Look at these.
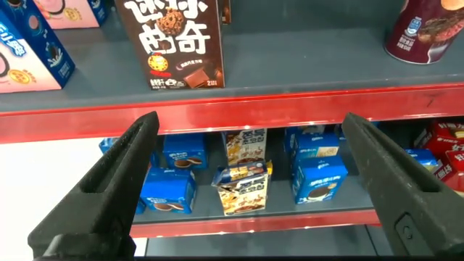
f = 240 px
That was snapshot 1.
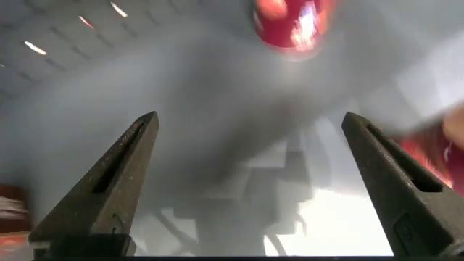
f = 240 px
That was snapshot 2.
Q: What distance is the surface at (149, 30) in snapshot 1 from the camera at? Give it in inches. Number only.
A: 7.7
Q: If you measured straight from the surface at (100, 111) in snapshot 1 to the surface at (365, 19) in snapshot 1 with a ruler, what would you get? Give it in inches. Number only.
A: 14.9
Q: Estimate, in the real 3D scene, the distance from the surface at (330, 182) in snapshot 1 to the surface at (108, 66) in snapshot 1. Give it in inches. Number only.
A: 18.4
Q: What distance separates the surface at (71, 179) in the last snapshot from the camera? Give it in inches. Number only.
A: 7.4
